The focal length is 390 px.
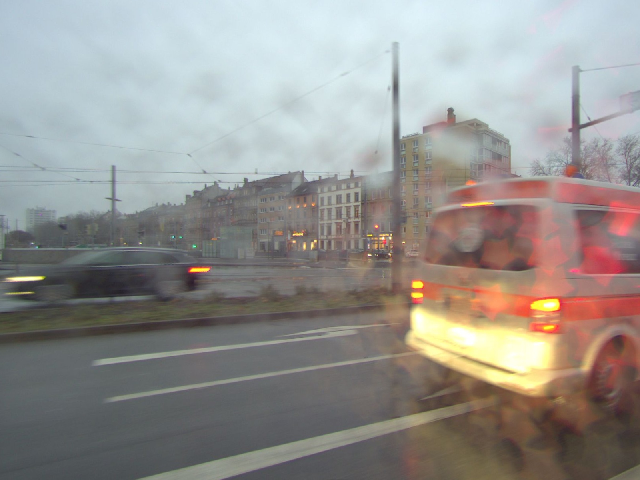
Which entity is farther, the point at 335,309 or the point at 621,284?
the point at 335,309

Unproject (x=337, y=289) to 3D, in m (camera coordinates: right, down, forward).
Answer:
(0.52, 1.37, 11.28)

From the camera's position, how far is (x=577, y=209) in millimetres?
3399

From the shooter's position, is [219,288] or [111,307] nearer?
[111,307]

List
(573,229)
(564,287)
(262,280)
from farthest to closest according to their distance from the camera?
(262,280) > (573,229) > (564,287)

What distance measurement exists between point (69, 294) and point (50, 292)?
0.43 metres

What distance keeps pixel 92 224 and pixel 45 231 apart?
388 cm

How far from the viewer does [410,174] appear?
77.1m

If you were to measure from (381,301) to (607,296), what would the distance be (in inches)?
236

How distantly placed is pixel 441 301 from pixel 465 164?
71062 mm

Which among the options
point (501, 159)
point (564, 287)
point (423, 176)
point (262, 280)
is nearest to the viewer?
point (564, 287)

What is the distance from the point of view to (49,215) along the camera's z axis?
91.9ft

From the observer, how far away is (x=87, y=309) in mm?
8252

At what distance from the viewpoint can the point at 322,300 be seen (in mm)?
9344

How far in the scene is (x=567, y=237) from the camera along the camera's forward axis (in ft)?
11.1

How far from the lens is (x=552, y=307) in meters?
3.13

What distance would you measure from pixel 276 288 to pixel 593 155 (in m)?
10.9

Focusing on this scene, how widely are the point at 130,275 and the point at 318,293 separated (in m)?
5.01

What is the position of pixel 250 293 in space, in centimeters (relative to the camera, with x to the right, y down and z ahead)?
(-191, 142, 1102)

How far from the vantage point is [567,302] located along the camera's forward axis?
313cm

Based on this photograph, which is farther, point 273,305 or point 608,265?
point 273,305

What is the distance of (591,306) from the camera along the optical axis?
3226 mm

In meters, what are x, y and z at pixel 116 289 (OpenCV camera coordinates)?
(-5.31, 1.26, 10.58)
